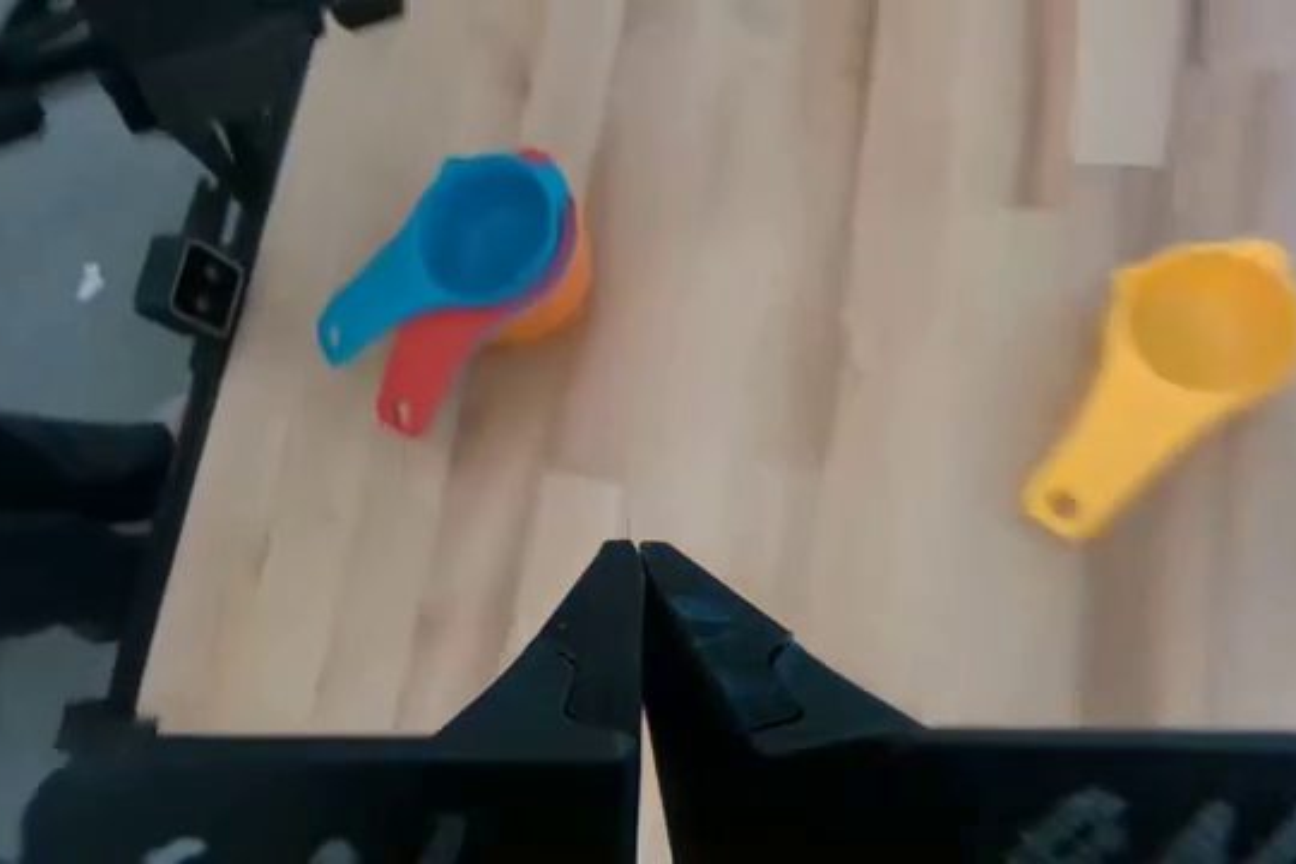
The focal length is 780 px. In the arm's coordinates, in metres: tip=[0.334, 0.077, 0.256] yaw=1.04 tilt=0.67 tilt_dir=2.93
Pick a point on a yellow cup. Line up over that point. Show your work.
Yellow cup: at (1208, 327)
Spot straight below the gripper: (734, 625)
Error right in the image ≈ 0.206 m
Error up in the image ≈ 0.121 m
Image right, in the arm's axes = (cos(yaw), sin(yaw)) = (cos(1.04), sin(1.04)) = (0.506, 0.862)
Image up, in the arm's axes = (-sin(yaw), cos(yaw)) = (-0.862, 0.506)
Move = error right × image right + error up × image up = 0.206 × (0.506, 0.862) + 0.121 × (-0.862, 0.506) = (0.000, 0.239) m
Goal = tip + move = (0.334, 0.077) + (0.000, 0.239) = (0.334, 0.316) m
Length of the move = √(0.000² + 0.239²) = 0.239 m
Lined up already (within 0.02 m)? 0.239 ≥ 0.02, so no
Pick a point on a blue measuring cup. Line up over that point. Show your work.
Blue measuring cup: at (466, 255)
Spot straight below the gripper: (734, 625)
Error right in the image ≈ -0.113 m
Error up in the image ≈ 0.170 m
Image right, in the arm's axes = (cos(yaw), sin(yaw)) = (cos(1.04), sin(1.04)) = (0.506, 0.862)
Image up, in the arm's axes = (-sin(yaw), cos(yaw)) = (-0.862, 0.506)
Move = error right × image right + error up × image up = -0.113 × (0.506, 0.862) + 0.170 × (-0.862, 0.506) = (-0.204, -0.011) m
Goal = tip + move = (0.334, 0.077) + (-0.204, -0.011) = (0.130, 0.066) m
Length of the move = √((-0.204)² + (-0.011)²) = 0.204 m
Lined up already (within 0.02 m)? 0.204 ≥ 0.02, so no
